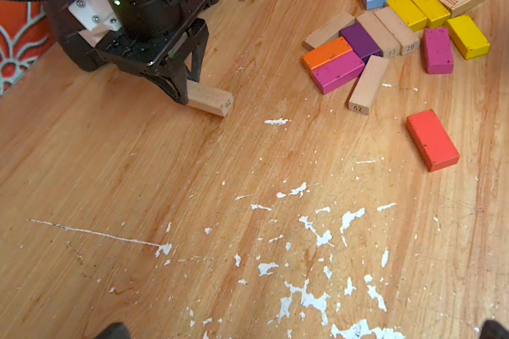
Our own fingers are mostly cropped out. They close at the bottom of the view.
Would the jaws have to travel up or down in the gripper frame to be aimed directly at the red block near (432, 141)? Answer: down
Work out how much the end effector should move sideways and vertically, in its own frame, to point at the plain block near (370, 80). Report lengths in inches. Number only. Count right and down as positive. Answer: [3.2, 1.5]
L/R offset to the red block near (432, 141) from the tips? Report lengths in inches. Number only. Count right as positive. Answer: 5.3
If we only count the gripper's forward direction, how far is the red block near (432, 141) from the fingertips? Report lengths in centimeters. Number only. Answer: 25.8
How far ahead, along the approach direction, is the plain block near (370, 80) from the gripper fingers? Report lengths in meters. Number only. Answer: 0.338
